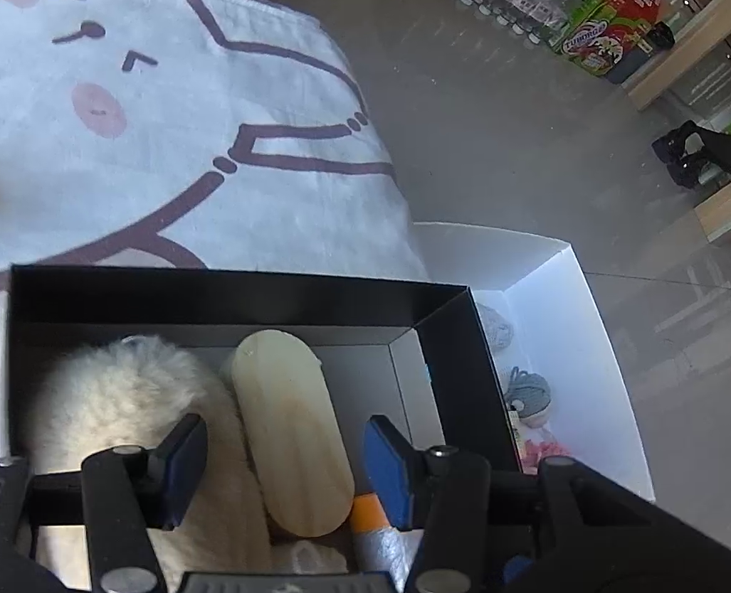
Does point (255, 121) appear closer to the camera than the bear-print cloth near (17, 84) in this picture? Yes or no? No.
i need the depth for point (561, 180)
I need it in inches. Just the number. 37.5
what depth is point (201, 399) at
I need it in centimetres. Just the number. 16.2
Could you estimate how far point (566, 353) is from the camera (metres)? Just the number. 0.589
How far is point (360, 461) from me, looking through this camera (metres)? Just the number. 0.255
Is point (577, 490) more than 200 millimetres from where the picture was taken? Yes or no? No.
